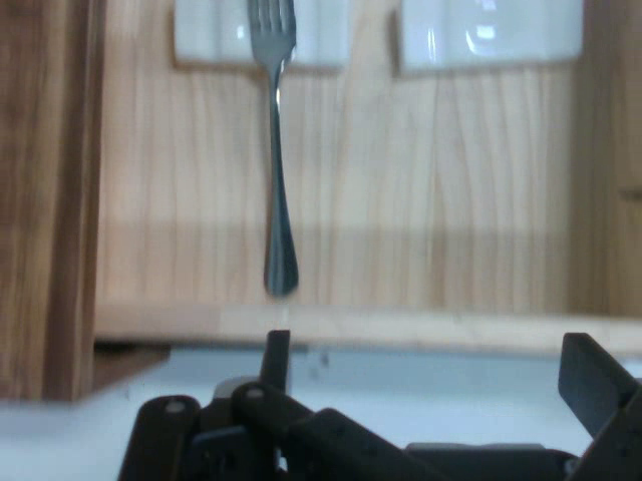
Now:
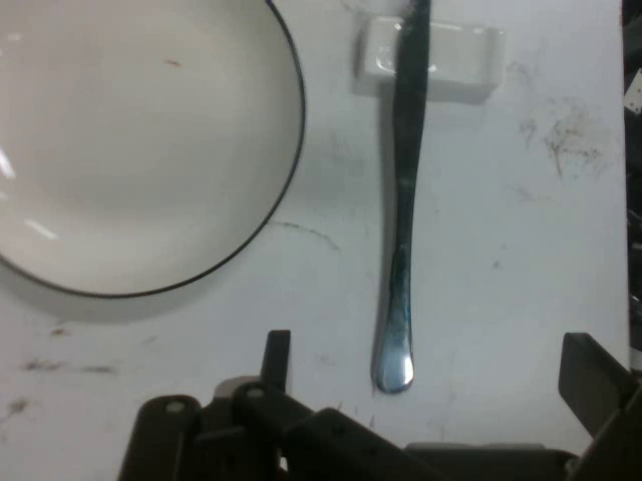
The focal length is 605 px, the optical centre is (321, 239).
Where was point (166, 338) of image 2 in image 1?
out of view
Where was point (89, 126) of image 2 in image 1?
out of view
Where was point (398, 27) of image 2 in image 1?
out of view
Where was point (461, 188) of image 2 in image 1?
out of view
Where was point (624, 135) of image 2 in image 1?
out of view
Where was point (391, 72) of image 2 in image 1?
out of view
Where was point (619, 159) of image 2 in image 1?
out of view
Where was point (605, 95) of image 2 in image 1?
out of view
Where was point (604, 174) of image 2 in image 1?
out of view
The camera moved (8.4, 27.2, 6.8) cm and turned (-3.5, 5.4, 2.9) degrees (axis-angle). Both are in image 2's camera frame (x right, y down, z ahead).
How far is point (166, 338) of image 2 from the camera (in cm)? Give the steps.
Same point in image 1: out of view, so can't triangulate
Estimated depth ≈ 31.8 cm
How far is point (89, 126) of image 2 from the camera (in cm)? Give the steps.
Same point in image 1: out of view, so can't triangulate
Estimated depth ≈ 31.5 cm
